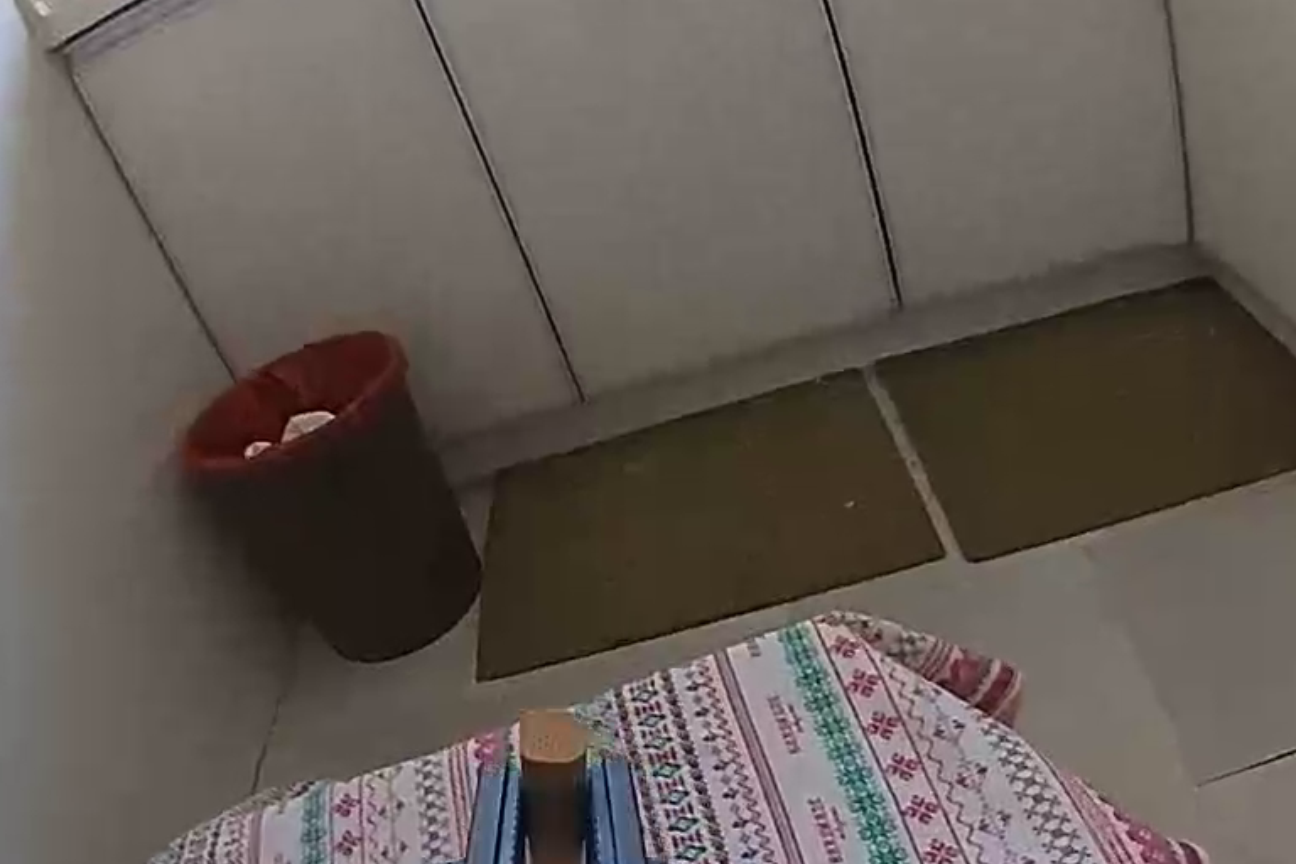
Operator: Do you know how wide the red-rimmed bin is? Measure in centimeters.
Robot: 22.9 cm
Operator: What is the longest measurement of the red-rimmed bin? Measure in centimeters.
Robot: 36.8 cm
